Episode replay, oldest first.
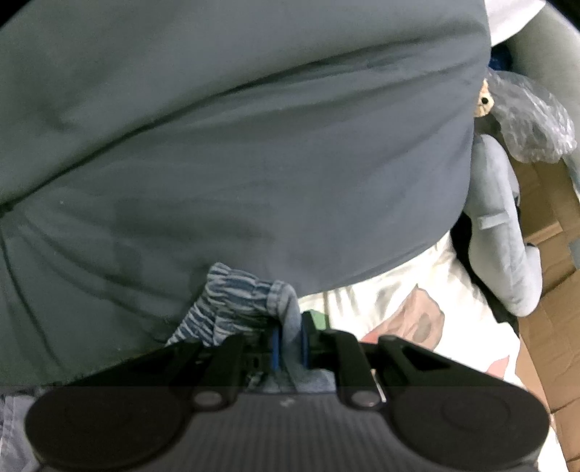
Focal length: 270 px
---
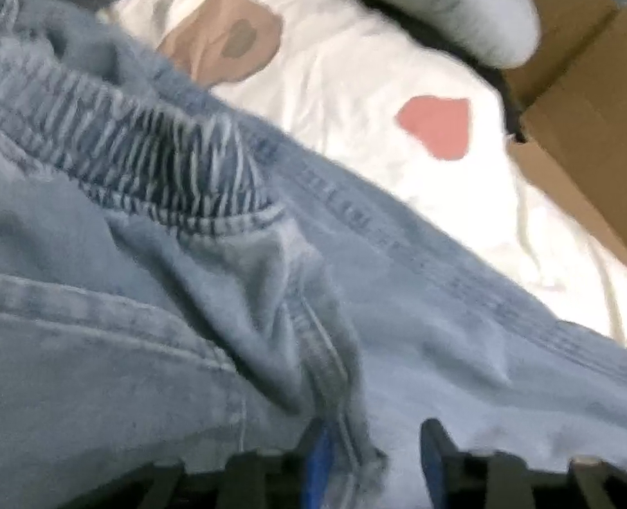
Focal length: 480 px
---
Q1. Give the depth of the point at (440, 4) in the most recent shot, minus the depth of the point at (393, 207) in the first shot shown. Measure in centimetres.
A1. 13.8 cm

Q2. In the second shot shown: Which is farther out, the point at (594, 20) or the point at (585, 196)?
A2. the point at (585, 196)

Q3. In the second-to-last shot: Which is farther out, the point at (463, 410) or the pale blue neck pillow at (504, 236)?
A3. the pale blue neck pillow at (504, 236)

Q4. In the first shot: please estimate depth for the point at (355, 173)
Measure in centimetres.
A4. 17.3 cm

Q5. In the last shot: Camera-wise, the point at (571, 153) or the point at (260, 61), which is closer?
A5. the point at (260, 61)

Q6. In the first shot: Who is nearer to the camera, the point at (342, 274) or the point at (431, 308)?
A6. the point at (342, 274)

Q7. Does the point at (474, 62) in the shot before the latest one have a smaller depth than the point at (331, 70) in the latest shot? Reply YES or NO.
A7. YES

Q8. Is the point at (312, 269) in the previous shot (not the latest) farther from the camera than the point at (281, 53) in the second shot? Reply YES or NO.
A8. NO

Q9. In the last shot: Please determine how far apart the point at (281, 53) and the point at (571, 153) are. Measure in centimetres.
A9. 38.0 cm

